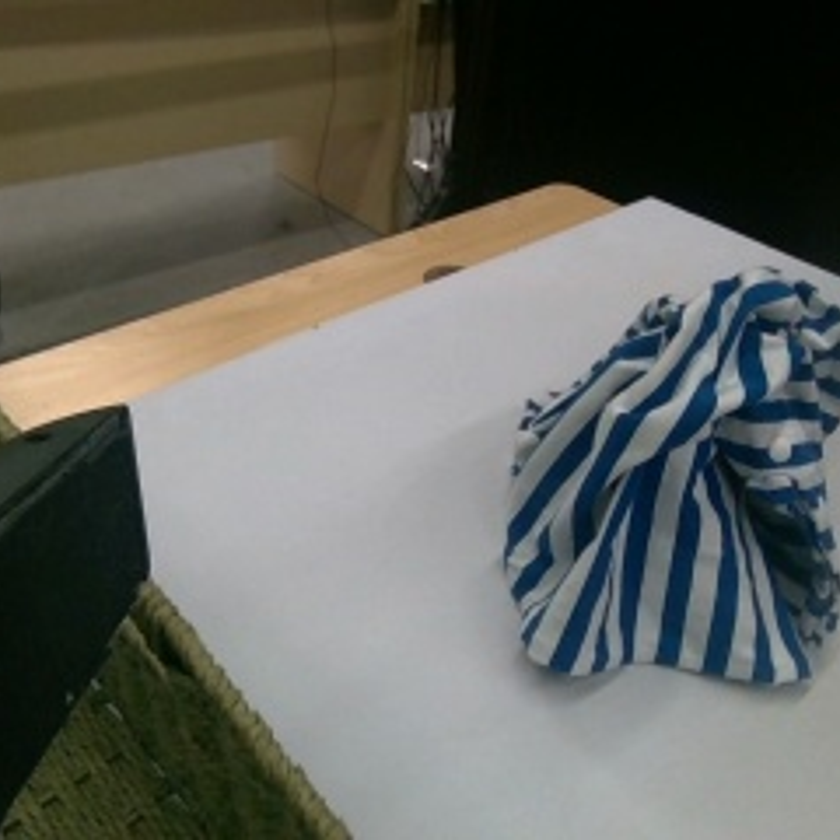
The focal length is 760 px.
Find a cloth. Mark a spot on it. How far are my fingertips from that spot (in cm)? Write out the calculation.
Where the fingertips would meet: at (505, 434), depth ≈ 11.2 cm
Cloth: at (694, 488), depth ≈ 30.0 cm
Ahead = object depth - fingertip depth = 30.0 - 11.2 = 18.8 cm
Right of the fingertips ≈ 9.1 cm
Down from the fingertips ≈ 2.5 cm
Straight-line distance = sqrt(ahead^2 + right^2 + down^2) = sqrt(18.8^2 + 9.1^2 + 2.5^2) = 21.0 cm
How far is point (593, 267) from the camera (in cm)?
59.8
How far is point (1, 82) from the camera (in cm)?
131.0
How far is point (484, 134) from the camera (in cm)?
154.5
